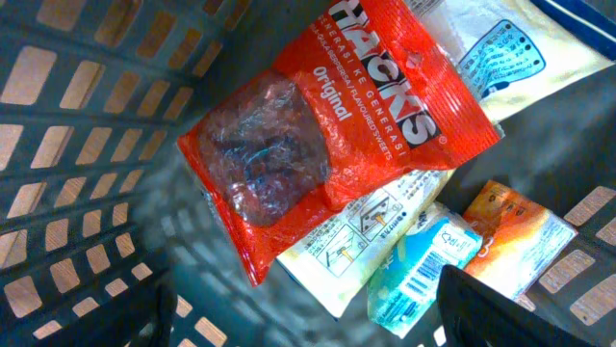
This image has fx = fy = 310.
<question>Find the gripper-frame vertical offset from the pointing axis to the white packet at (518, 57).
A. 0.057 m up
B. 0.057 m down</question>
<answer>A.</answer>
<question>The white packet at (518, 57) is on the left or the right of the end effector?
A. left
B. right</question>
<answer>B.</answer>
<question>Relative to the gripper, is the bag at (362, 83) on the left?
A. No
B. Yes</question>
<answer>A.</answer>
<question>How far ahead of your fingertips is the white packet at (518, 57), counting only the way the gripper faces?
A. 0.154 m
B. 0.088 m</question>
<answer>B.</answer>
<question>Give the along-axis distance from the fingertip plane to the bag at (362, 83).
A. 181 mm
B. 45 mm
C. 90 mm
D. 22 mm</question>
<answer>C.</answer>
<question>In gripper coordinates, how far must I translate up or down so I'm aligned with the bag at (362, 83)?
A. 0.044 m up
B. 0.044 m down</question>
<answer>A.</answer>
